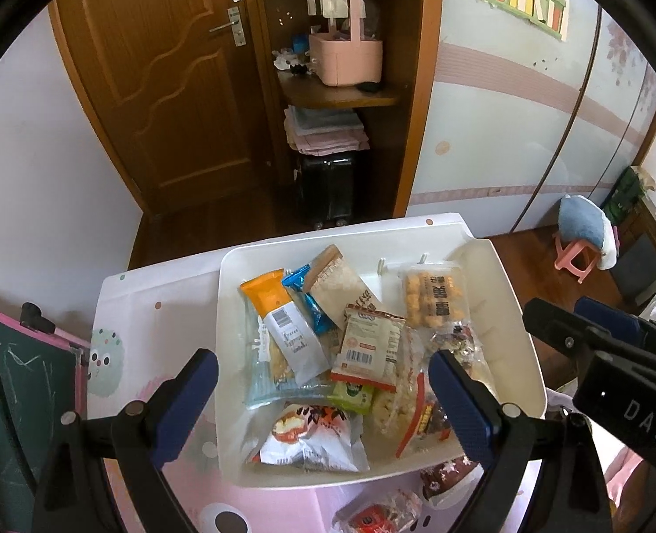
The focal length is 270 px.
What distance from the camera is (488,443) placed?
2.17 inches

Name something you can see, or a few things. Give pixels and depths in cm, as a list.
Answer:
- red-and-white packet [370, 349]: 25.8 cm
- dark brown packet [445, 477]: 20.3 cm
- white bin [230, 376]: 23.2 cm
- green packet [353, 393]: 24.7 cm

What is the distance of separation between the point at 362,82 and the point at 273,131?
2.127ft

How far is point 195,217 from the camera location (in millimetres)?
1361

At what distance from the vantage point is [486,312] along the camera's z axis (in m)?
0.29

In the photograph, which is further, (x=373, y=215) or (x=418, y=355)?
(x=373, y=215)

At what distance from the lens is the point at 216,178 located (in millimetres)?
1330

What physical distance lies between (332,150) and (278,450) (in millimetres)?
929

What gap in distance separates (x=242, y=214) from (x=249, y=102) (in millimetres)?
583

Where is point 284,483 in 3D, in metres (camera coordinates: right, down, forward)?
(-0.034, 0.177, 0.167)

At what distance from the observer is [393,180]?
2.712ft

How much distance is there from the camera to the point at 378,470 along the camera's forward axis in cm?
17.6

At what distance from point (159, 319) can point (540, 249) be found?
5.681 feet

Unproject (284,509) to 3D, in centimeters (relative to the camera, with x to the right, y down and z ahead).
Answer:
(-4.6, 26.6, 20.5)

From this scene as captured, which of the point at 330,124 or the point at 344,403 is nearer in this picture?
the point at 344,403

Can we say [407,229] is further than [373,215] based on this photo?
No

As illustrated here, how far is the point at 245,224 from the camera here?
131.9cm

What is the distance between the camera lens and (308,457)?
191 millimetres
